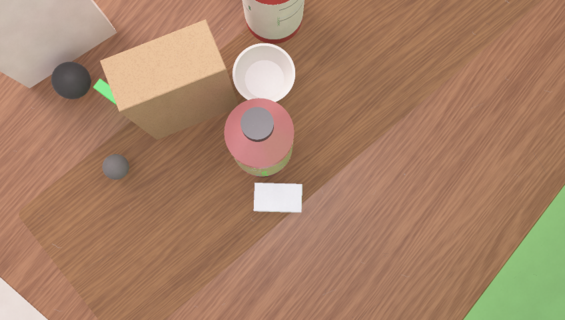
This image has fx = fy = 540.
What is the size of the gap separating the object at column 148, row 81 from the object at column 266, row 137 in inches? 0.9 inches.
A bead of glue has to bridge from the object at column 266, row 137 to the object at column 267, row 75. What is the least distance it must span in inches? 0.5 inches.
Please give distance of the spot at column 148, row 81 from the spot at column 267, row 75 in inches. 7.3 inches.
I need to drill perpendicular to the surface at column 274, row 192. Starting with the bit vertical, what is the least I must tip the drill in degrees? 0°.
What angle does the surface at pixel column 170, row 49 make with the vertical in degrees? 90°.
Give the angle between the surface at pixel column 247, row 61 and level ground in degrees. 65°.
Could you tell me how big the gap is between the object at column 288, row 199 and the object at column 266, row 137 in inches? 0.3 inches.
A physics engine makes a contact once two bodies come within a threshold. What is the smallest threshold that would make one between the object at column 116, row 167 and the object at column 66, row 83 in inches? 3.0 inches.
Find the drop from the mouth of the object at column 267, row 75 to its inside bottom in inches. 0.9 inches.
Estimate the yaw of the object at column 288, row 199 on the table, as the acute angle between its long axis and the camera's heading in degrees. 89°.
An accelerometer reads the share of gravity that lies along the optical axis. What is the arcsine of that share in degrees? 82°.
